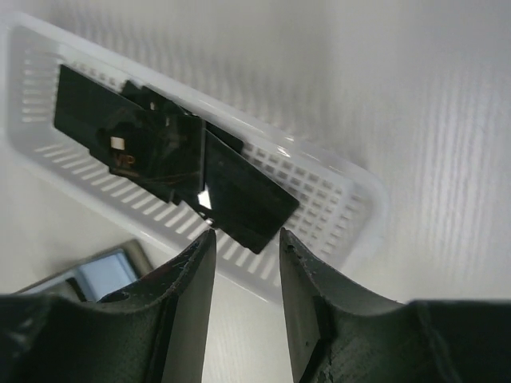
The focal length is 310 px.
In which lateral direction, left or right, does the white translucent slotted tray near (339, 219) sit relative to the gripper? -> right
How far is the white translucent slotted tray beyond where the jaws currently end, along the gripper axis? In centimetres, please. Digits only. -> 4.0
